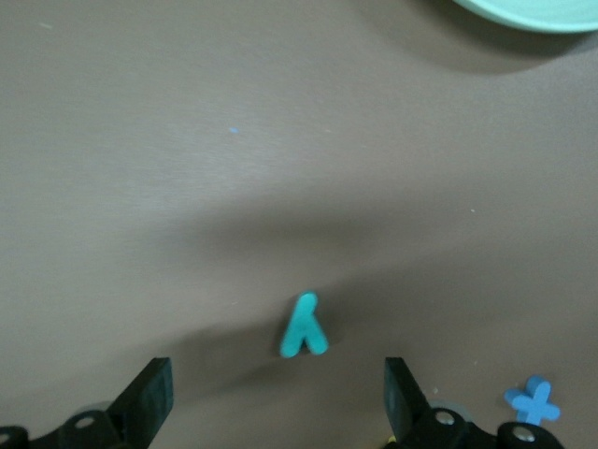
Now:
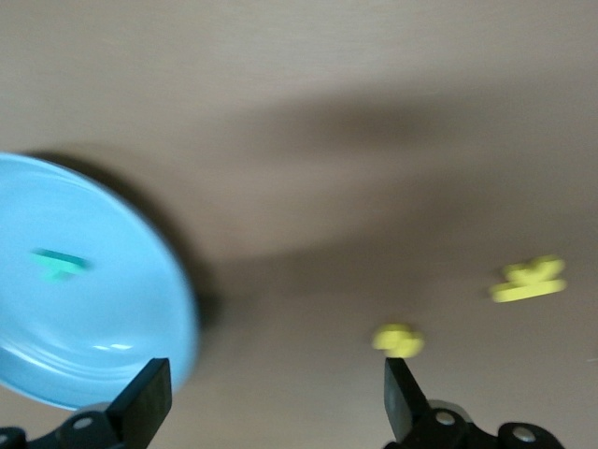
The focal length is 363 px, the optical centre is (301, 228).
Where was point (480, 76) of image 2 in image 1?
[280, 282]
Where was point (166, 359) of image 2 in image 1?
on the gripper
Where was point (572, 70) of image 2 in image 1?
[357, 268]
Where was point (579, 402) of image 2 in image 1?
out of view
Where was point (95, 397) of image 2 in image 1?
out of view
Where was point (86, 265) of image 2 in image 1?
out of view
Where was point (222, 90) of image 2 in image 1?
[19, 329]
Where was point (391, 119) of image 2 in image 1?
[205, 332]
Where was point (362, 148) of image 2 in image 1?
[182, 364]
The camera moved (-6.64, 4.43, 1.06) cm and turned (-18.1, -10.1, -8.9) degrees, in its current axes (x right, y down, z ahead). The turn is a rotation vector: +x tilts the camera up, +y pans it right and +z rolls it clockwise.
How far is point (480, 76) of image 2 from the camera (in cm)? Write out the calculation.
In image 1: (280, 282)
Lens distortion: small
Without the rotation = (280, 282) rotated by (18.1, 10.1, 8.9) degrees = (345, 168)
Disparity in x = 345 - 480 = -135 px
Pixels from centre = 345 - 301 = 44 px
Depth = (focal length · move right - pixels from centre · move ahead) / disparity = (363 · (-6.64) - 44 · 1.06) / (-135) = (-2410.32 - 46.64) / (-135) = -2456.96 / (-135) = 18.2 cm
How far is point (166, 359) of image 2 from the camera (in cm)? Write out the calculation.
In image 1: it moves with the camera, so can't triangulate
Depth ≈ 14.8 cm
